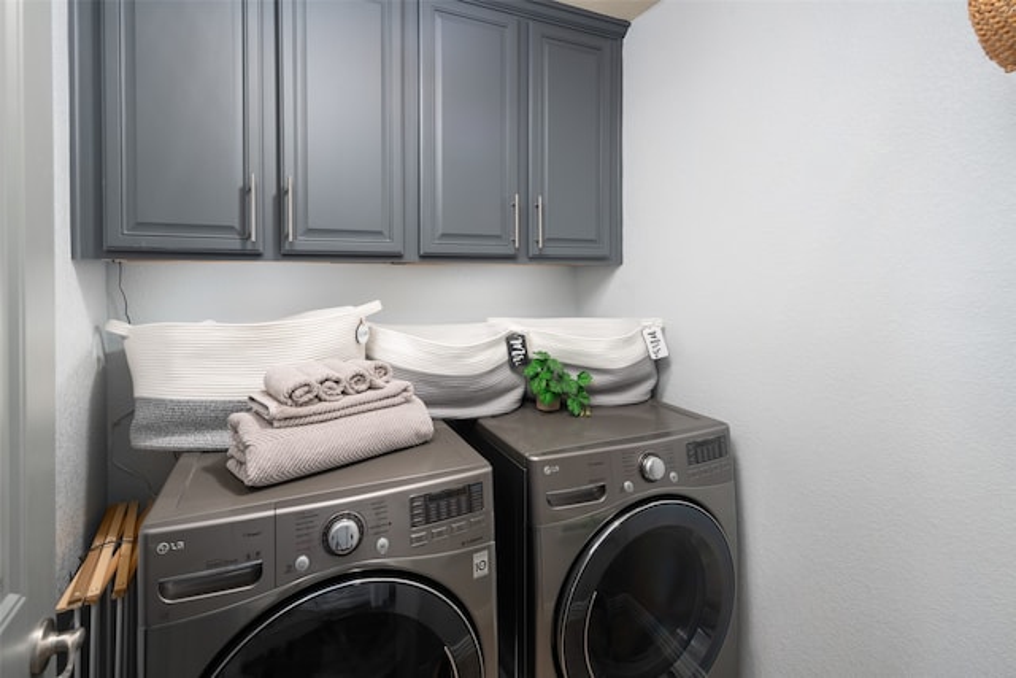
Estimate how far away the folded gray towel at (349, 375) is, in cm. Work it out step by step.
Opposite edges: (323, 366), (368, 367)
Actual size ≈ 10.7 cm
Size in the image = √((368 - 323)² + (367 - 366)²) = 45 px
Focal length ≈ 480 px
Distance from the camera = focal length · actual size / size in the image = 480 · 10.7 / 45 = 114.1 cm
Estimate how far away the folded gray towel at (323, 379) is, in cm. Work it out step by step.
Opposite edges: (302, 365), (344, 395)
Actual size ≈ 11.8 cm
Size in the image = √((344 - 302)² + (395 - 365)²) = 52 px
Distance from the camera = focal length · actual size / size in the image = 480 · 11.8 / 52 = 108.9 cm
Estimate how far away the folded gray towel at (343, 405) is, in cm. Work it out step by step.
Opposite edges: (250, 410), (413, 396)
Actual size ≈ 36.6 cm
Size in the image = √((413 - 250)² + (410 - 396)²) = 164 px
Distance from the camera = focal length · actual size / size in the image = 480 · 36.6 / 164 = 107.1 cm
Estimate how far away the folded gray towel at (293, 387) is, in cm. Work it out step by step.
Opposite edges: (263, 384), (317, 384)
Actual size ≈ 11.7 cm
Size in the image = 317 - 263 = 54 px
Distance from the camera = focal length · actual size / size in the image = 480 · 11.7 / 54 = 104.0 cm
